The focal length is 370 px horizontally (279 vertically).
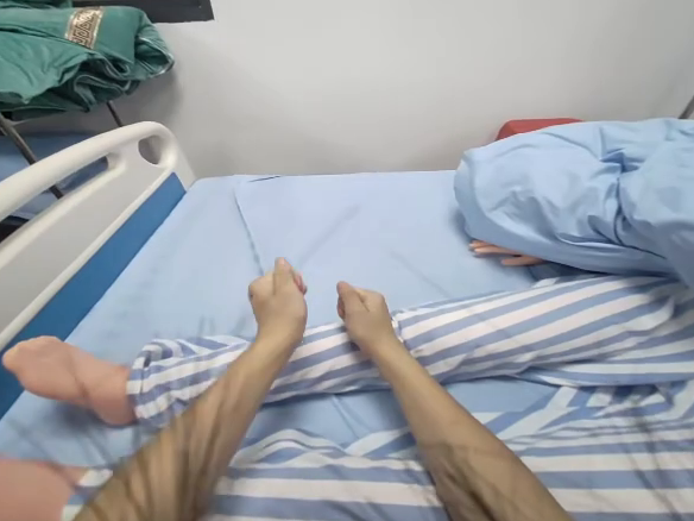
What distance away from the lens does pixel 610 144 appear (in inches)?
21.59

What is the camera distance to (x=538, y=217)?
0.572 metres

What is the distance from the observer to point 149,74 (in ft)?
3.322

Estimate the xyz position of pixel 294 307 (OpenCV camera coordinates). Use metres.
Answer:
(-0.053, 0.059, 0.384)

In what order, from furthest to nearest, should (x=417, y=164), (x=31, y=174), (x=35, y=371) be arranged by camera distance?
(x=417, y=164) → (x=31, y=174) → (x=35, y=371)

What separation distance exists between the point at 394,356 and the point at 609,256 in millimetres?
368

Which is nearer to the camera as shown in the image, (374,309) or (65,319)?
(374,309)

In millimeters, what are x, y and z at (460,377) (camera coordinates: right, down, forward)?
(144, 190, 530)

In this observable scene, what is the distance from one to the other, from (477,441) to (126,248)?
68.5 centimetres

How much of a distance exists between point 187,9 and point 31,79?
0.561 metres

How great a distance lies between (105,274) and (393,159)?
3.117 ft

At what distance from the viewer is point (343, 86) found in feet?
3.719

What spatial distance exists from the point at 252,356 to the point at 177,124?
139.3 centimetres

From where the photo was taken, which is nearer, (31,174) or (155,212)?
(31,174)

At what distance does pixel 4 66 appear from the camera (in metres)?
0.682

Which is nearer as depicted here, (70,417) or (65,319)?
(70,417)

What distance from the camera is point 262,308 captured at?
394 mm

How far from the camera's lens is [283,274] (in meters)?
0.410

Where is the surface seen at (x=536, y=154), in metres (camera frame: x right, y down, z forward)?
(0.305, -0.223, 0.573)

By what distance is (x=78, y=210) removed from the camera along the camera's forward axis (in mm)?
559

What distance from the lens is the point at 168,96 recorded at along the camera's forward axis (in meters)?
1.257

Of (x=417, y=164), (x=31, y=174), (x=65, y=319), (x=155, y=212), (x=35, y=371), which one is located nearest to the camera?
(x=35, y=371)

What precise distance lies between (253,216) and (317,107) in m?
0.653
